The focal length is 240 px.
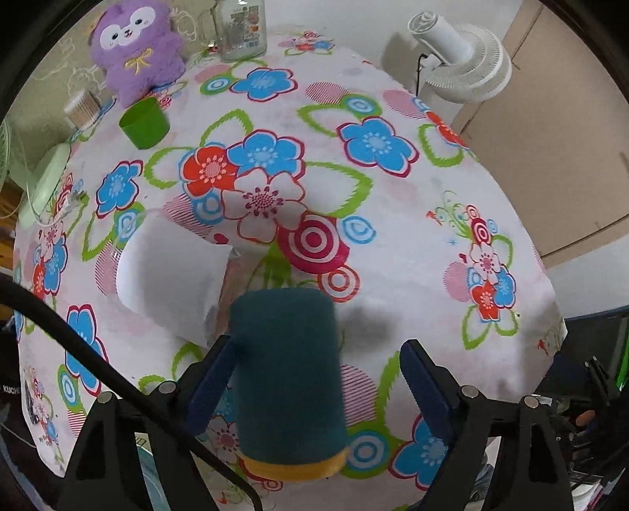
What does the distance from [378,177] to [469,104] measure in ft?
3.85

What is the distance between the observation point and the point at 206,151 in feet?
0.66

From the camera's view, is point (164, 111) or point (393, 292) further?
point (164, 111)

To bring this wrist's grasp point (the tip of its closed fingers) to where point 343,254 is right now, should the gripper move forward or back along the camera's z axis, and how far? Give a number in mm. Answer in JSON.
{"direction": "forward", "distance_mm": 52}

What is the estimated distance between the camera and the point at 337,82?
0.24 meters

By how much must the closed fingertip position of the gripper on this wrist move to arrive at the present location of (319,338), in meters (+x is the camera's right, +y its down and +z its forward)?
(0.001, -0.001, -0.007)

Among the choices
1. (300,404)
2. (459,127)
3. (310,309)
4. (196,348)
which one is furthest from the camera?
(459,127)

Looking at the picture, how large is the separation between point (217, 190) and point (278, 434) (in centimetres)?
19.0

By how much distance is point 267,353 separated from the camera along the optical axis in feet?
0.38

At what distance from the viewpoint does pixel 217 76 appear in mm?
238

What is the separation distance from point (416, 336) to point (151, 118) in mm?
334

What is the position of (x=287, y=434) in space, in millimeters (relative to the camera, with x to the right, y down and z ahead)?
(-14, 79, 100)

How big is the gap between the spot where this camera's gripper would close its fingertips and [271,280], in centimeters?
6.3

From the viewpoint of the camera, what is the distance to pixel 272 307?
0.12 metres

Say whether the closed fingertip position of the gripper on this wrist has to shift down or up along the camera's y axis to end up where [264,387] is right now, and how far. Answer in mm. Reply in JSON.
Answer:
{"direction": "down", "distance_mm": 22}

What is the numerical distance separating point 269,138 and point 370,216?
0.412 ft

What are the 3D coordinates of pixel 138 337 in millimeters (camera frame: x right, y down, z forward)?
(-149, 54, 158)

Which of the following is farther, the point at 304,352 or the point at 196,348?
the point at 196,348

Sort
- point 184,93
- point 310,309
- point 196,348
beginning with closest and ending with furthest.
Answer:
point 310,309, point 196,348, point 184,93

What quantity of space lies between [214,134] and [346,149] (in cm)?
14.0

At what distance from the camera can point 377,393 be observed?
0.16m

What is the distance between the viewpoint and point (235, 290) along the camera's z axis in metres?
0.17

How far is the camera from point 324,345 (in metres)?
0.12

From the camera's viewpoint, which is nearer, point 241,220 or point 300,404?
point 300,404

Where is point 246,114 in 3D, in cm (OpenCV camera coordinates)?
(-7.7, -17.5, 21.6)

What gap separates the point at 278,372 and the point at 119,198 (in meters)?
0.24

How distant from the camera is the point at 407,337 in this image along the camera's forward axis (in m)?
0.17
